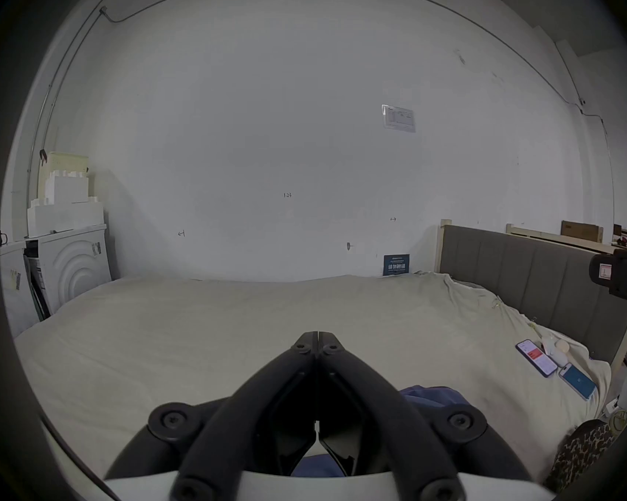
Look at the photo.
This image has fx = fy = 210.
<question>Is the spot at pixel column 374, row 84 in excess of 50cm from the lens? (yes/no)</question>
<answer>yes</answer>
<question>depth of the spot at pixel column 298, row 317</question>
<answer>71.1cm</answer>
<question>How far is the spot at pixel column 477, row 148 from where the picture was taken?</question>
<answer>109.5cm</answer>
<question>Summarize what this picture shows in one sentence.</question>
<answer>A black gripper reaches over a bed with a pale sheet and a grey headboard, in front of a plain white wall.</answer>
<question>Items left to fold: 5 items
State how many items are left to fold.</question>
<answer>There are 5 items left to fold.</answer>
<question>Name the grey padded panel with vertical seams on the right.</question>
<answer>A headboard</answer>
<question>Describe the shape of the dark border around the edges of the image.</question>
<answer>Curved, like a fisheye view</answer>
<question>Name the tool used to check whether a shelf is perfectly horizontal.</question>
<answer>A spirit level</answer>
